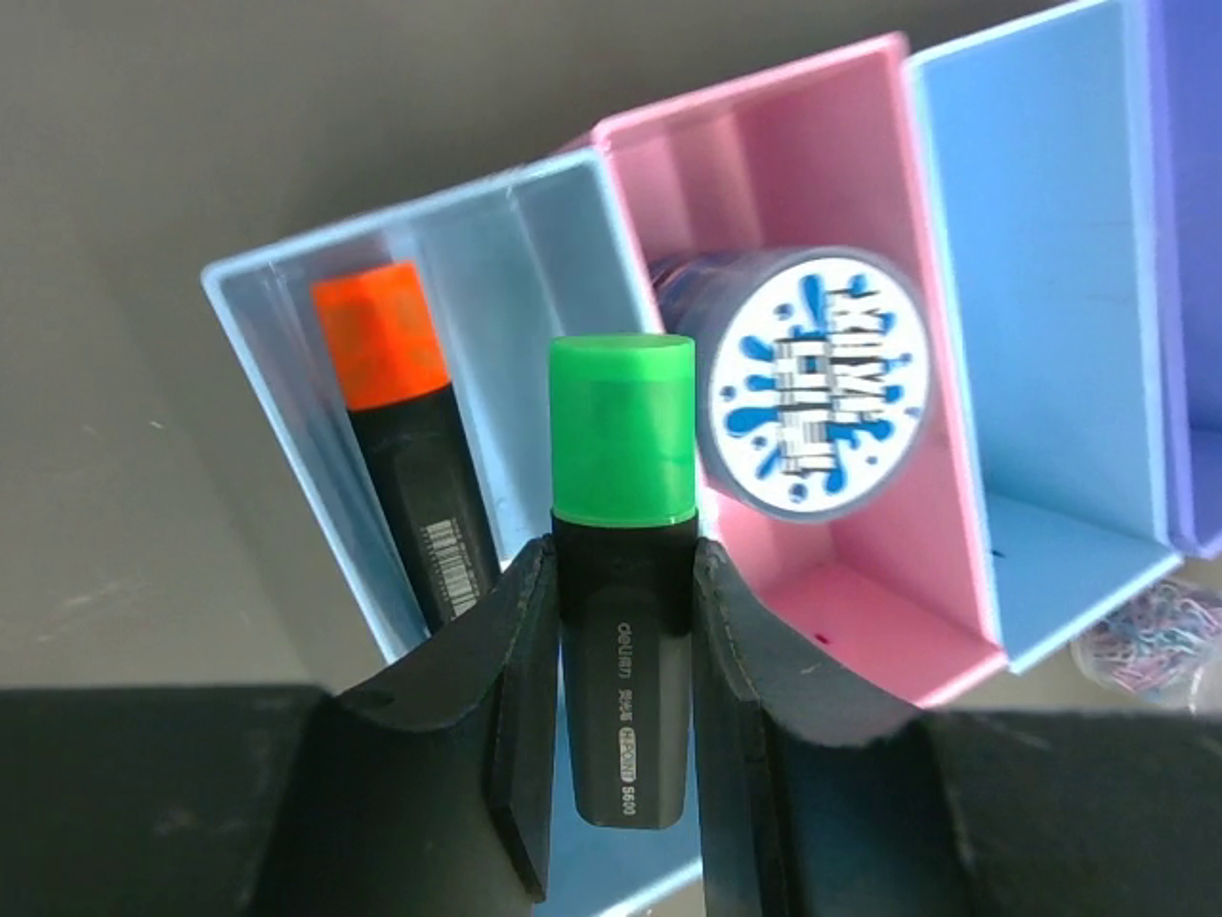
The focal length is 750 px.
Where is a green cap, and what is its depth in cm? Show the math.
Position in the image: (621, 386)
Edge pixels: (552, 432), (694, 429)
Size in pixels = √((694 - 552)² + (432 - 429)²) = 142 px
True size ≈ 2.4 cm
Distance = focal length × true size / size in pixels = 750 × 2.4 / 142 = 12.7 cm
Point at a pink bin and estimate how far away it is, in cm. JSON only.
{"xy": [795, 153], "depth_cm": 19.9}
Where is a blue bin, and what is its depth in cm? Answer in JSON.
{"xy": [1033, 104], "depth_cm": 21.0}
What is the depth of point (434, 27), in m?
0.189
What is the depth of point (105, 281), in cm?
17.5
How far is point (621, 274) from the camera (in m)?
0.149
